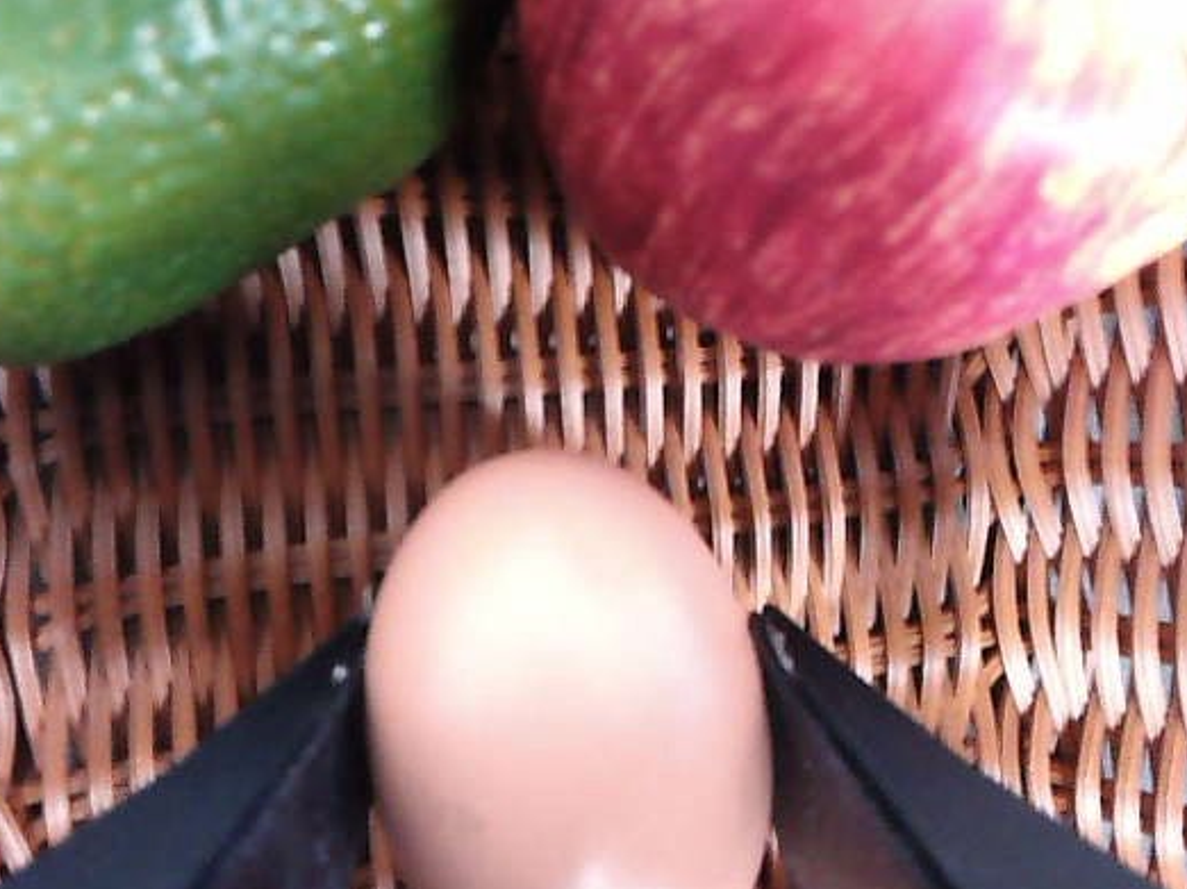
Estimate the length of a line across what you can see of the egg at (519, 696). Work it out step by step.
Actual size ~ 3.9 cm
Endpoints: (367, 696), (762, 696)
Apparent size = 762 - 367 = 395 px
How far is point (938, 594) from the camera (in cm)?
14.2
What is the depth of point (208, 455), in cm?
13.0
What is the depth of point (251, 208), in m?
0.094
